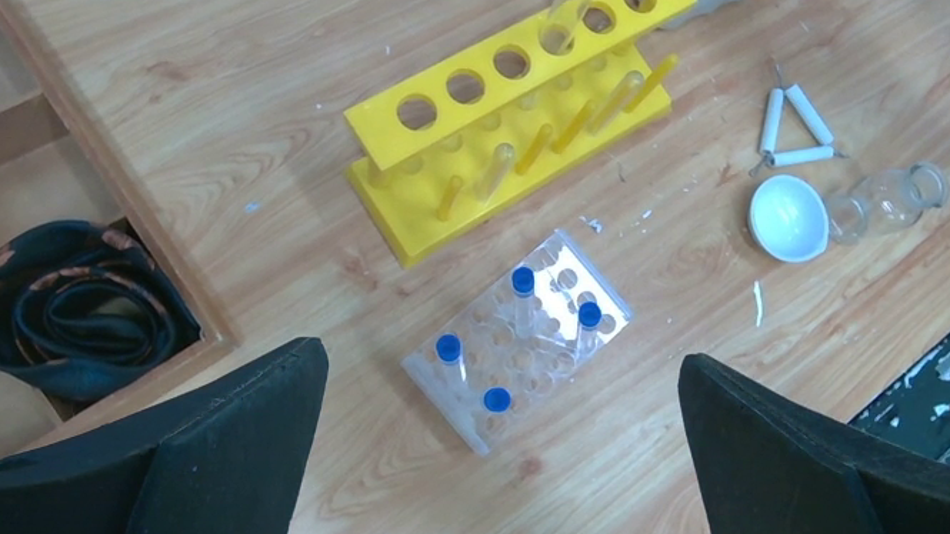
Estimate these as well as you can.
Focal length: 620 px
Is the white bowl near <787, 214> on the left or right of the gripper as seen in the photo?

right

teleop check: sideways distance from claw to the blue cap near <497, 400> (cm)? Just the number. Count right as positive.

-0.3

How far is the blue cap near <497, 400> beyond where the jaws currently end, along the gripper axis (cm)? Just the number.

7.9

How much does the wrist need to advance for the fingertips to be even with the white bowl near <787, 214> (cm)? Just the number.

25.2

